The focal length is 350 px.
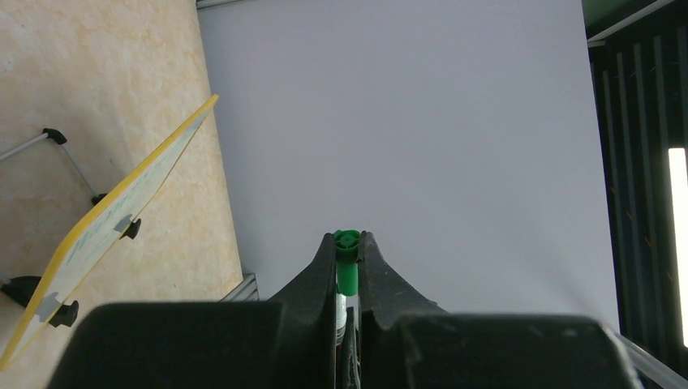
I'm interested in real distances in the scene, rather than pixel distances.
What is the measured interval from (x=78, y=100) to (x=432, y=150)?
2.306ft

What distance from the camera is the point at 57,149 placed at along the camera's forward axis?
0.42 metres

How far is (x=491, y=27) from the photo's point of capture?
830 millimetres

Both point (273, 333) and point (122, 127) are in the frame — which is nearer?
point (273, 333)

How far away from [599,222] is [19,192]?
108.3 centimetres

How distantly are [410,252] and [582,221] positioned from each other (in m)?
0.43

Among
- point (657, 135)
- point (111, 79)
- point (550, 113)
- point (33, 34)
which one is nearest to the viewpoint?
point (33, 34)

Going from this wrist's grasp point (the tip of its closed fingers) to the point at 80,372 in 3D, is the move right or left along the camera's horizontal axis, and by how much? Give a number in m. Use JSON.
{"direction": "left", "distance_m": 0.023}

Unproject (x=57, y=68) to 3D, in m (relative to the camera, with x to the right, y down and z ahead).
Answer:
(-0.367, -0.158, 0.434)

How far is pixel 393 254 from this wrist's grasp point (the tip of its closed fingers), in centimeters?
78.6

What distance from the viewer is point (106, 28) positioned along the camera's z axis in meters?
0.53

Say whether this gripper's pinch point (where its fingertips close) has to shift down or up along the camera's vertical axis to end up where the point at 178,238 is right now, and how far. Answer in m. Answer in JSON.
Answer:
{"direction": "down", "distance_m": 0.062}

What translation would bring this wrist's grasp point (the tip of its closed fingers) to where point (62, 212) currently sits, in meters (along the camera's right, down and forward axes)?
(-0.343, 0.002, 0.263)

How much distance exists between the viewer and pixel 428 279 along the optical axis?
2.994ft

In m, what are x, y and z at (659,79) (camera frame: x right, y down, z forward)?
(1.853, -0.692, 2.076)

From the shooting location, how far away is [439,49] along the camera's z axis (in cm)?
85.2

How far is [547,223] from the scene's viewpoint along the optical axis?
86.3 cm

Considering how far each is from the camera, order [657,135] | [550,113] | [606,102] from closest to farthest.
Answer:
1. [550,113]
2. [657,135]
3. [606,102]

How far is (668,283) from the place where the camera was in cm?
224.7

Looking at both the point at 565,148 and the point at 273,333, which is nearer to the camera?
the point at 273,333

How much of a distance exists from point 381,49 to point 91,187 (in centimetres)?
68.7

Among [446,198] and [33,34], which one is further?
[446,198]

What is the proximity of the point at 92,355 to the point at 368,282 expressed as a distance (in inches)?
2.58

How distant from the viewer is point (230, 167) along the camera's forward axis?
0.93 meters

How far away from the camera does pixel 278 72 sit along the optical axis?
90.3cm

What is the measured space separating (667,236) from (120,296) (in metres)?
2.91

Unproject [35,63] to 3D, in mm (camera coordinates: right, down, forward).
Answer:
(-368, -154, 406)
